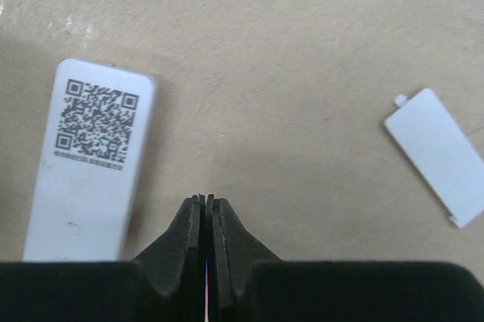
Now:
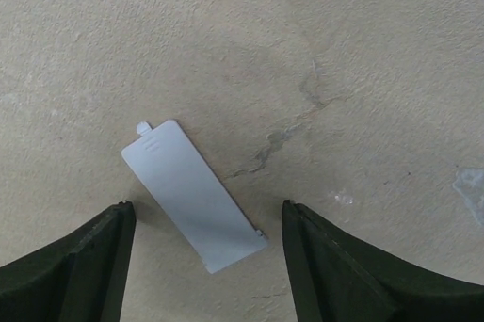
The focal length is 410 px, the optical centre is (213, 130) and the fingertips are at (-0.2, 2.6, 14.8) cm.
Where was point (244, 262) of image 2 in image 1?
out of view
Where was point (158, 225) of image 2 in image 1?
[409, 189]
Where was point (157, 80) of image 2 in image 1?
[410, 57]
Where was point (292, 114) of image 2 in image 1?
out of view
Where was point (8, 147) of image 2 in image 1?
[278, 134]
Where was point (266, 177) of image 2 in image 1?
out of view
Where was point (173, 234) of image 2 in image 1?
[423, 196]
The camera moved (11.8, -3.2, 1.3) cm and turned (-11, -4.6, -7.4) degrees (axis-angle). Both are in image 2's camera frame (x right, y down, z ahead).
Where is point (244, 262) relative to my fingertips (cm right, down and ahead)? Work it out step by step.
Same point in image 1: out of view, so can't triangulate
Depth by eye ≈ 16.2 cm
Right of the camera = (x - centre x) * depth / focal length = (244 - 213) * 16.2 / 410 = 1.2 cm
Down from the camera = (y - centre y) * depth / focal length = (262 - 130) * 16.2 / 410 = 5.2 cm
Offset = (right, down, depth) - fingertips = (1.2, 5.2, 16.2) - (-0.2, 2.6, 14.8) = (1.4, 2.6, 1.4) cm
Between the fingers? no
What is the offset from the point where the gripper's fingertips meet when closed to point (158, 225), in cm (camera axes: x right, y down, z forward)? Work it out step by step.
Same point in image 1: (409, 189)
Lens distortion: small
With the camera's turn undone = (409, 189) rotated by (11, 4.6, 7.4) degrees = (443, 138)
Parallax in x = 443 - 158 = 285 px
Pixels from centre = 443 - 213 = 230 px
Depth = (focal length * move right - pixels from centre * move ahead) / parallax = (410 * 11.8 - 230 * 1.3) / 285 = (4838 - 299) / 285 = 4539 / 285 = 15.9 cm
Right of the camera = (x - centre x) * depth / focal length = (158 - 213) * 15.9 / 410 = -2.1 cm
Down from the camera = (y - centre y) * depth / focal length = (225 - 130) * 15.9 / 410 = 3.7 cm
Offset = (right, down, depth) - fingertips = (-2.1, 3.7, 15.9) - (-0.2, 2.6, 14.8) = (-1.9, 1.1, 1.1) cm
Between the fingers? maybe
